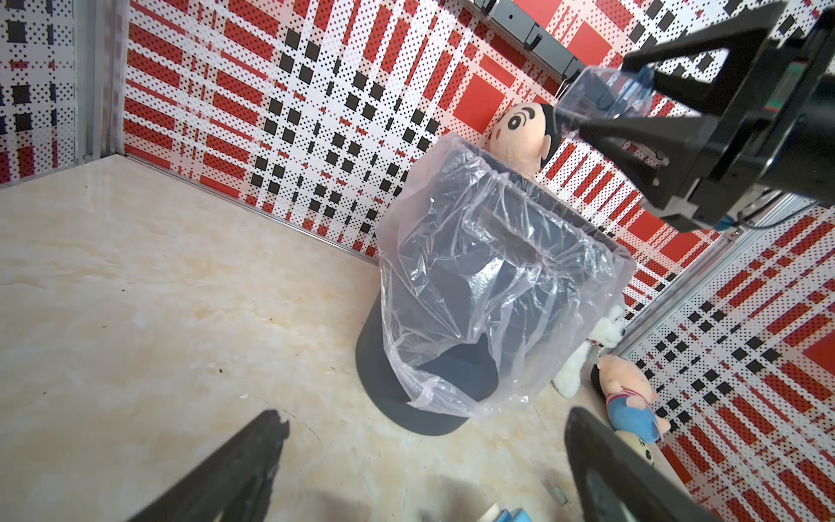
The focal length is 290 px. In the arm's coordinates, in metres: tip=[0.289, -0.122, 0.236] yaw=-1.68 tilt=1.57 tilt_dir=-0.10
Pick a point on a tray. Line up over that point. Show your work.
Tray: at (601, 95)
Going straight down, the gripper lands: below the picture
Error right in the picture ≈ 0.071 m
Error up in the picture ≈ 0.184 m
Picture right, in the arm's axes = (cos(yaw), sin(yaw)) = (cos(-1.68), sin(-1.68)) = (-0.109, -0.994)
Picture up, in the arm's axes = (-sin(yaw), cos(yaw)) = (0.994, -0.109)
Move = error right × picture right + error up × picture up = 0.071 × (-0.109, -0.994) + 0.184 × (0.994, -0.109) = (0.175, -0.091) m
Target = tip + move = (0.289, -0.122) + (0.175, -0.091) = (0.464, -0.213) m
Distance to move = √(0.175² + (-0.091)²) = 0.197 m
Lined up to begin with (within 0.02 m)? 0.197 ≥ 0.02, so no
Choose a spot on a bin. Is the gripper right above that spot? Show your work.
Bin: at (474, 294)
Going straight down, the gripper lands: below the picture
Error right in the picture ≈ 0.061 m
Error up in the picture ≈ 0.141 m
Picture right, in the arm's axes = (cos(yaw), sin(yaw)) = (cos(-1.68), sin(-1.68)) = (-0.109, -0.994)
Picture up, in the arm's axes = (-sin(yaw), cos(yaw)) = (0.994, -0.109)
Move = error right × picture right + error up × picture up = 0.061 × (-0.109, -0.994) + 0.141 × (0.994, -0.109) = (0.134, -0.076) m
Target = tip + move = (0.289, -0.122) + (0.134, -0.076) = (0.423, -0.198) m
Distance to move = √(0.134² + (-0.076)²) = 0.154 m
Lined up (within 0.02 m)? 0.154 ≥ 0.02, so no
